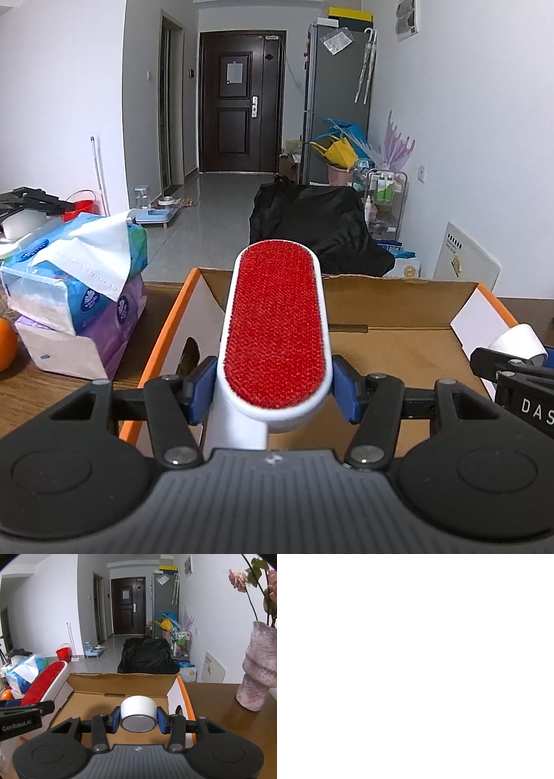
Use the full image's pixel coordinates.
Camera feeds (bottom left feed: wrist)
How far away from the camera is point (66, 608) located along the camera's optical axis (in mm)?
2045

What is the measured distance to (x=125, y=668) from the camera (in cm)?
121.8

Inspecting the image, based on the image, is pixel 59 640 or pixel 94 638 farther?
pixel 94 638

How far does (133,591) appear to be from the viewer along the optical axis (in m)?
3.660

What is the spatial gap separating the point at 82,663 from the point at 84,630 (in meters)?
0.740

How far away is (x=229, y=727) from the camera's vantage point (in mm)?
236

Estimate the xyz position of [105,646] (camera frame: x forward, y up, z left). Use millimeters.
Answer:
(3119, 826, 864)

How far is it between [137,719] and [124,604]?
4.646 meters

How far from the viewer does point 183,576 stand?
168.1cm

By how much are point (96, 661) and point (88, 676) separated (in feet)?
7.546

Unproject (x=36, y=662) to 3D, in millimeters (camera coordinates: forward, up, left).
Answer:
(281, 47, 293)

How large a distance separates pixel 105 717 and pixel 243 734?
1.032ft

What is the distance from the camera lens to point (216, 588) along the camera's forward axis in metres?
0.794

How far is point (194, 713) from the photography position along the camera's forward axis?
0.289m

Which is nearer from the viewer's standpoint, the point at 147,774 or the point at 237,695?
the point at 147,774

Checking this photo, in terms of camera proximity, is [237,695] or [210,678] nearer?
[237,695]

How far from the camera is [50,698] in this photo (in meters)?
0.162
